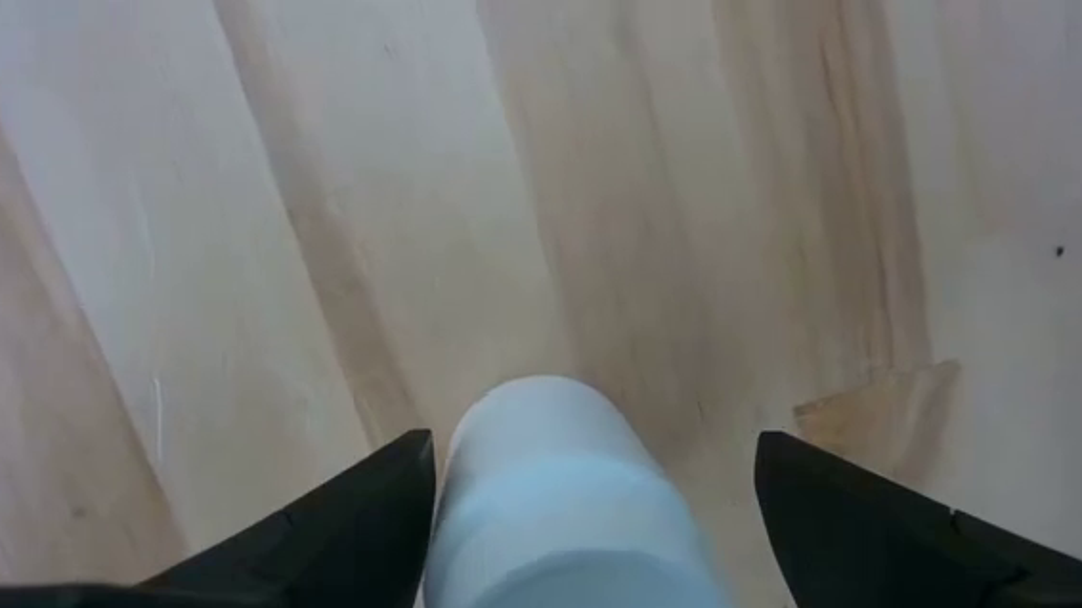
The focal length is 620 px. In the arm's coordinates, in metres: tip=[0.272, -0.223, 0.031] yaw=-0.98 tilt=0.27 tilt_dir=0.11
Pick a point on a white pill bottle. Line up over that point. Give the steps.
White pill bottle: at (576, 536)
Where the gripper would land: (599, 458)
Offset right in the picture ≈ -0.012 m
Offset up in the picture ≈ 0.005 m (as if seen from straight overhead; perspective puts the point's pixel below the landing spot)
Picture right, in the arm's axes = (cos(yaw), sin(yaw)) = (cos(-0.98), sin(-0.98)) = (0.557, -0.830)
Picture up, in the arm's axes = (-sin(yaw), cos(yaw)) = (0.830, 0.557)
Move = offset right · picture right + offset up · picture up = -0.012 · (0.557, -0.830) + 0.005 · (0.830, 0.557) = (-0.003, 0.013) m
Target = tip + move = (0.272, -0.223) + (-0.003, 0.013) = (0.269, -0.210) m
Distance to move = √((-0.003)² + 0.013²) = 0.013 m
Already lined up (within 0.02 m)? 0.013 < 0.02, so yes
